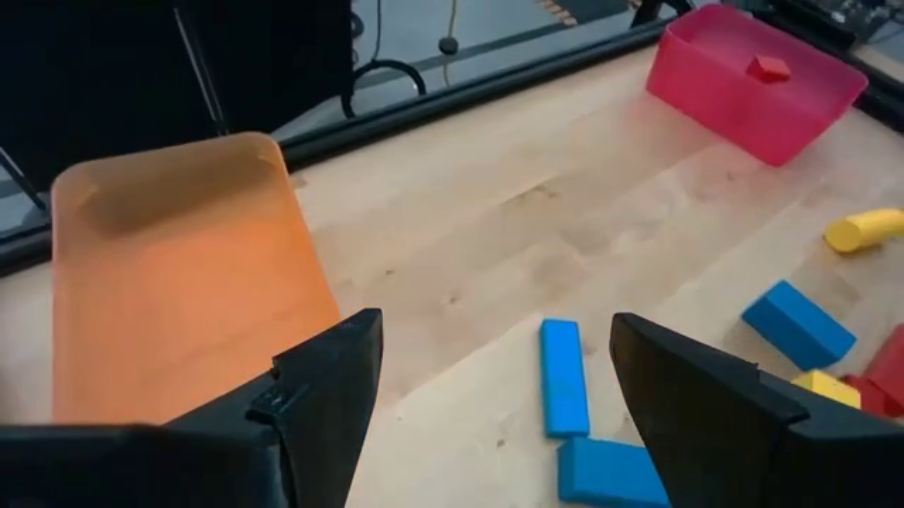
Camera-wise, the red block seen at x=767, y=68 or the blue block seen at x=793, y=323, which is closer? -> the blue block
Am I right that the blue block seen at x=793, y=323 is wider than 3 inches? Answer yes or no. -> no
